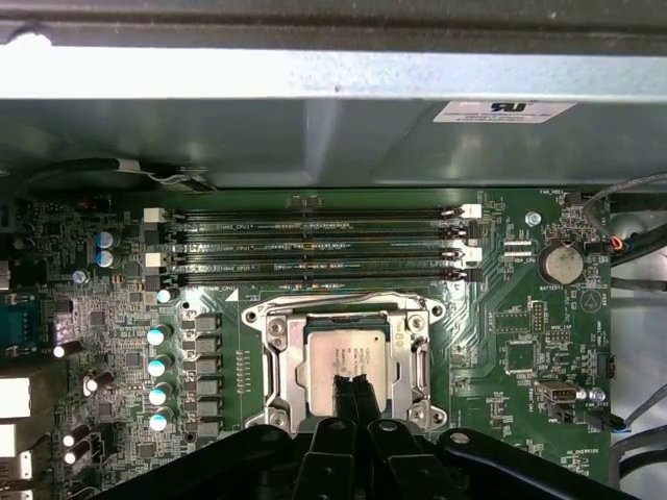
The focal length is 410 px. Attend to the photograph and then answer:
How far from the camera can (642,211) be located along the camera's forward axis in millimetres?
240

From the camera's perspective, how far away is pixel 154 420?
0.199m

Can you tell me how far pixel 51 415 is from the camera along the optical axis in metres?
0.200

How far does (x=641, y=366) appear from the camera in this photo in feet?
0.789

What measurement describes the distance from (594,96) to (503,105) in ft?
0.123

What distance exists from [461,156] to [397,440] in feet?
0.328

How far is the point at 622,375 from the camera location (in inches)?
9.44

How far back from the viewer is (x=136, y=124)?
0.121 meters

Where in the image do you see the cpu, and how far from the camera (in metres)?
(349, 352), 0.205 metres

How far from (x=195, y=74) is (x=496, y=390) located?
0.216 m

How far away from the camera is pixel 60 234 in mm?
203

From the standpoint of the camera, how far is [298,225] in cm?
20.9

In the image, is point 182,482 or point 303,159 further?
point 303,159

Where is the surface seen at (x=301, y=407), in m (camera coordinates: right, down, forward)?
(-0.015, 0.075, 0.205)

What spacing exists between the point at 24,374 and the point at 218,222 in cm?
10.7

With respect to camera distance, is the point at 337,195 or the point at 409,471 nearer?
the point at 409,471

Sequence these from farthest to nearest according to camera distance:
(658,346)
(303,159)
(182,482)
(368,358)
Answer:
(658,346) → (368,358) → (303,159) → (182,482)

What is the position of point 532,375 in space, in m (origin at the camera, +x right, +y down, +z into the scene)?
(0.108, 0.063, 0.220)
